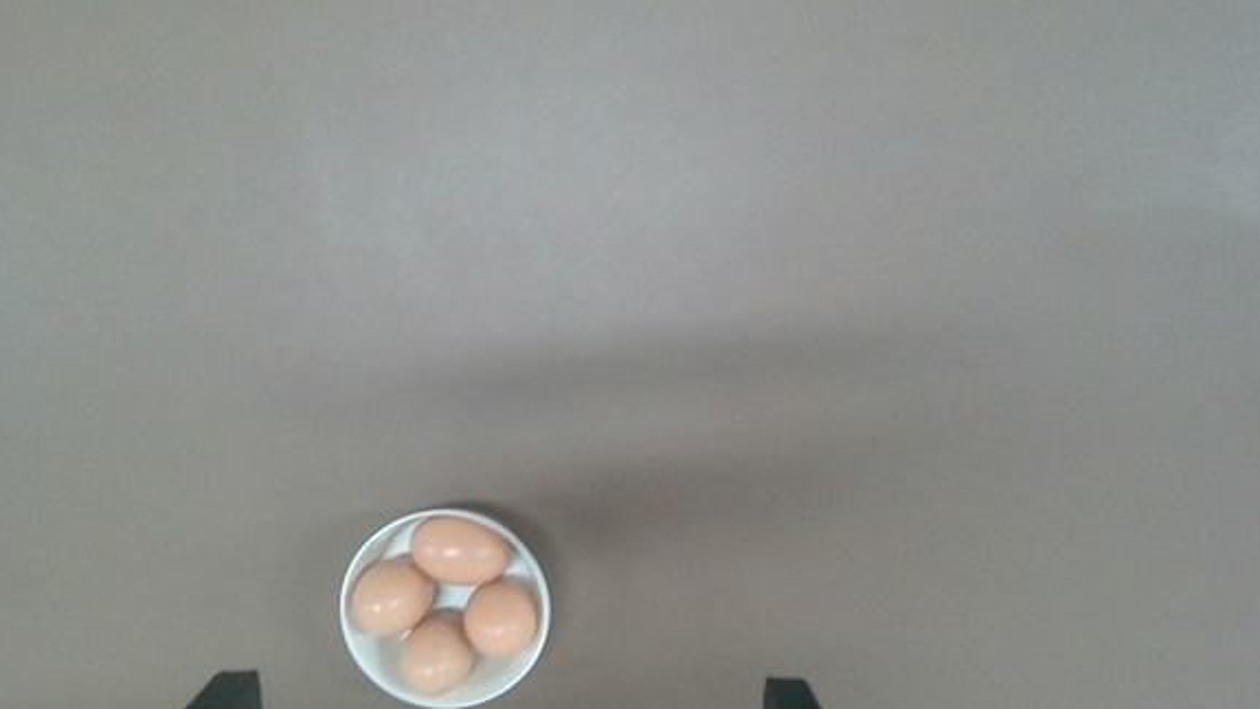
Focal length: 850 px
1. Which one could be packed into the other's tight-fitting case, the bowl at <492, 679> or the orange-brown egg at <501, 613>?
the orange-brown egg
2. Would a sticker reading 'bigger of the pair' be misplaced if it went on the orange-brown egg at <501, 613> rather than the bowl at <492, 679>?
yes
